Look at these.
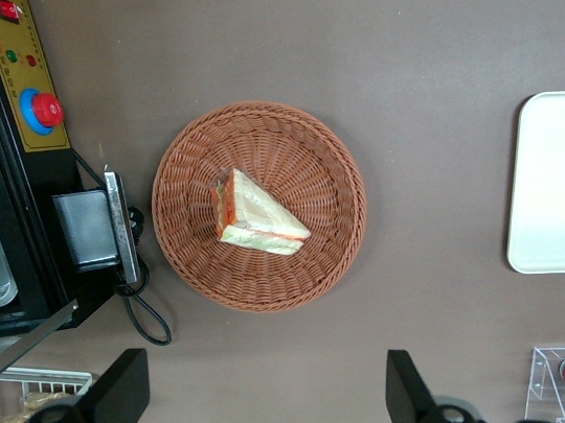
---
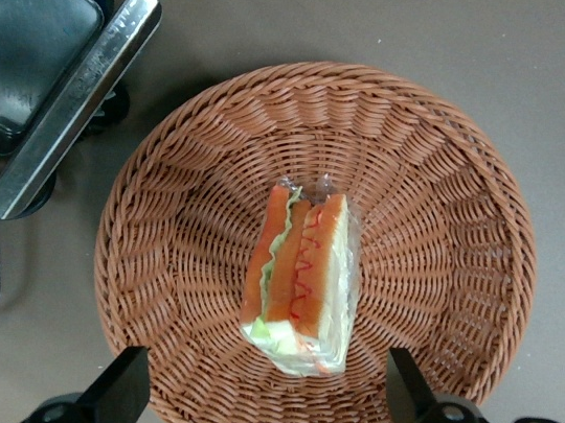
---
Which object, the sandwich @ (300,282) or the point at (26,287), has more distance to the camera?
The point at (26,287).

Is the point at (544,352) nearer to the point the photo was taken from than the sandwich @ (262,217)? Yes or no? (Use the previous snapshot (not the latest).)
No.

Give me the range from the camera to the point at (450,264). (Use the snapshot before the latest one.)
Approx. 610mm.

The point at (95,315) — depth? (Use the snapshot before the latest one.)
Approx. 665mm.

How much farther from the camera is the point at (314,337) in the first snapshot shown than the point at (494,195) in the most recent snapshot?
403mm.

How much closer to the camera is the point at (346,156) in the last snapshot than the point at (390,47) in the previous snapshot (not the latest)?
262mm.

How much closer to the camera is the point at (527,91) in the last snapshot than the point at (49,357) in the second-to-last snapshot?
399mm.

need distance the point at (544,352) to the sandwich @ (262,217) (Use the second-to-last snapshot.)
Approx. 516mm.

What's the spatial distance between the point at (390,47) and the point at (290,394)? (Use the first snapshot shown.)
Approx. 563mm.

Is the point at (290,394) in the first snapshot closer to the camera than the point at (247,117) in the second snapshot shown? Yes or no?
No.

